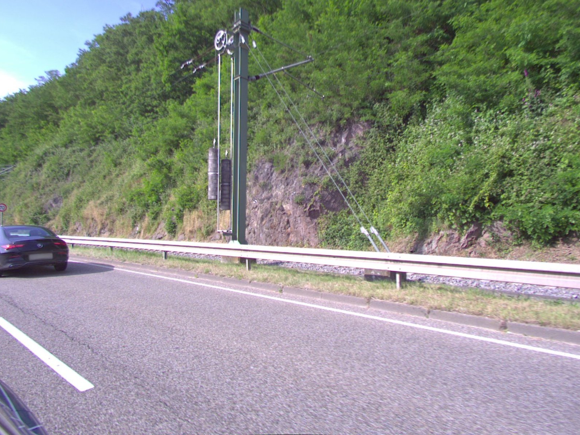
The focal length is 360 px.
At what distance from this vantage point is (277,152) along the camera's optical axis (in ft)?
71.3

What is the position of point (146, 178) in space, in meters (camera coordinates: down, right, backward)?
(-3.43, -12.91, -32.56)

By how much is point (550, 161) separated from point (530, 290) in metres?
7.27

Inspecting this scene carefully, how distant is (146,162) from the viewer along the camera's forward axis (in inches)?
1341

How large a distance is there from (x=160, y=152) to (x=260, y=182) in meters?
16.8

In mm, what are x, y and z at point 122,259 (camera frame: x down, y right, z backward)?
(1377, -5721, -12397)

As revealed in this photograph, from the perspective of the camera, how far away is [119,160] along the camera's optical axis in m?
40.4

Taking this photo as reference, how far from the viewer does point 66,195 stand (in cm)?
4335

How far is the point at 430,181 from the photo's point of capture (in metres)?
13.3

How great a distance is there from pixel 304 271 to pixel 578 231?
349 inches

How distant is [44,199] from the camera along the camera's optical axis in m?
46.1

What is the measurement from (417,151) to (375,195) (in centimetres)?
276

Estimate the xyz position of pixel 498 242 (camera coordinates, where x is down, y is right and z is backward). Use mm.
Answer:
(860, 7374, -12725)

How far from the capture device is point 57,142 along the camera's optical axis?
51.1 m

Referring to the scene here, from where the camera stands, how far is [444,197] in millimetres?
12856

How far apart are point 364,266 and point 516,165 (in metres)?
8.90

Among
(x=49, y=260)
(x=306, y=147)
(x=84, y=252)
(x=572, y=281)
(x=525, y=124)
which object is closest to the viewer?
(x=572, y=281)

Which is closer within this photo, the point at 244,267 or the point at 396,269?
the point at 396,269

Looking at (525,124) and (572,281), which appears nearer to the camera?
(572,281)

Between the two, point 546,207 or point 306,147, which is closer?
point 546,207

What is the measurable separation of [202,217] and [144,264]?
1315 centimetres

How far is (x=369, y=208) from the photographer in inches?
689

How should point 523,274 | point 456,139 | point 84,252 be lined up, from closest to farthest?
point 523,274
point 84,252
point 456,139
